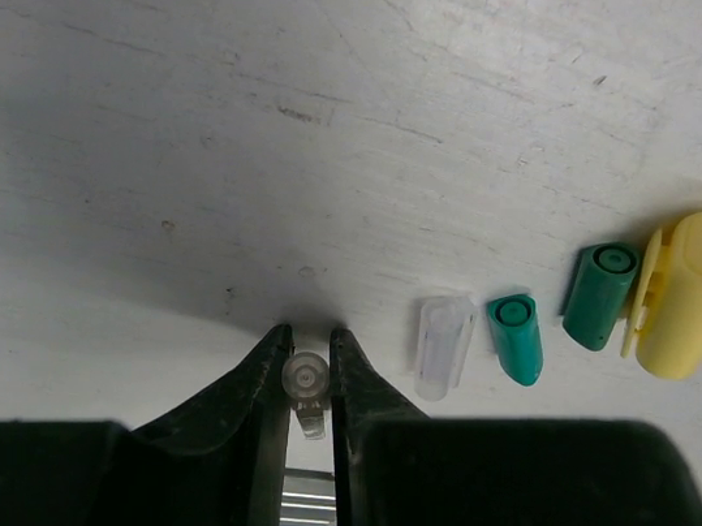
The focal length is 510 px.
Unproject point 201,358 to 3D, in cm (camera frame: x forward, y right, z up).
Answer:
(15.5, -4.6, -3.0)

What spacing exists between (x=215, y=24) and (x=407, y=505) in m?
0.077

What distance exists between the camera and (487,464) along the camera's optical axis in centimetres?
3.3

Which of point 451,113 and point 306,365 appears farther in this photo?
point 306,365

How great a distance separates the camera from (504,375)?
0.562ft

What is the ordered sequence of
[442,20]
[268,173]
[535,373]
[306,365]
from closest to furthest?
[442,20], [268,173], [306,365], [535,373]

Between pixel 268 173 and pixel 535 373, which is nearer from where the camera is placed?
pixel 268 173

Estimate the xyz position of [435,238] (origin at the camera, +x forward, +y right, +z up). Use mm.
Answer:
(120, 20, 6)

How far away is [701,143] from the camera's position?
10.3 cm

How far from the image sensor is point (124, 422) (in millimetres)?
186

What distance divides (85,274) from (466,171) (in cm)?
9.3

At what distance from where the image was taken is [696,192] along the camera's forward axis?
0.113 m

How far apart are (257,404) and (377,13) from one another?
67 millimetres

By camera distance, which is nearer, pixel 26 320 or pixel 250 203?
pixel 250 203

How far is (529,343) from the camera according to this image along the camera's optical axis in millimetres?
138

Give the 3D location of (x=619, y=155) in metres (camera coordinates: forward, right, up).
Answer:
(0.105, 0.054, 0.021)

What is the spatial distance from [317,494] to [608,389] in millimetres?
164

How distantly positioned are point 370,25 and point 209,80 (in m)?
0.029

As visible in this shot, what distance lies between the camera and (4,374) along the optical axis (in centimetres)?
15.8

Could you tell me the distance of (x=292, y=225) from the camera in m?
0.115

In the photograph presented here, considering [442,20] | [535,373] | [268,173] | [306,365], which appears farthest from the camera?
[535,373]

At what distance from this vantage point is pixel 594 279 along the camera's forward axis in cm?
12.3
